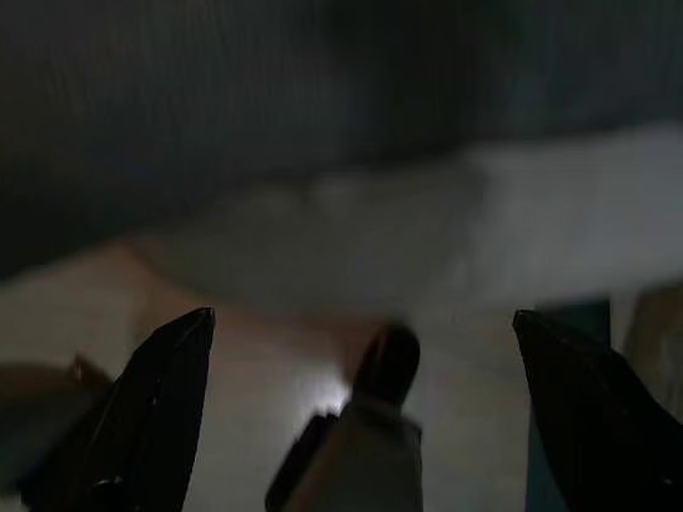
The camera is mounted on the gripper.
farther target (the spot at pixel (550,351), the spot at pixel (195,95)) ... spot at pixel (195,95)
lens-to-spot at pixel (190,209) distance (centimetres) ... 19.1
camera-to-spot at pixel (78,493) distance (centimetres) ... 6.3
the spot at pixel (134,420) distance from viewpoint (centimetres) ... 7.2
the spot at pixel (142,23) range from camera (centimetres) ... 15.6
